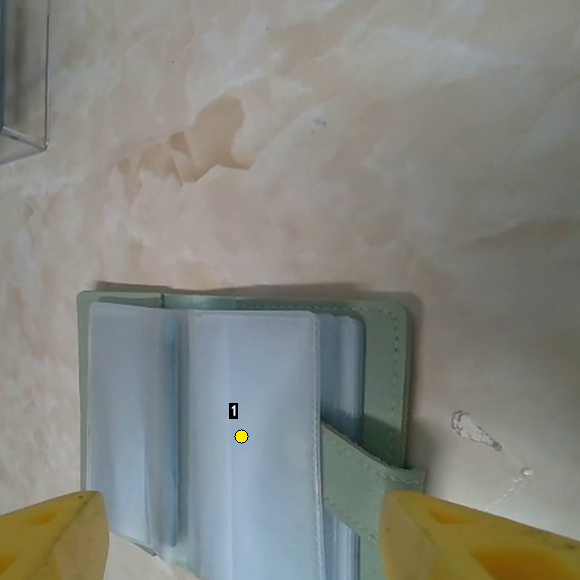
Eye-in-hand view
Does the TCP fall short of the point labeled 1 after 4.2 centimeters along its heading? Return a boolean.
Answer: True
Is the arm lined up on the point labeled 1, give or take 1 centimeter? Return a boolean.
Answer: False
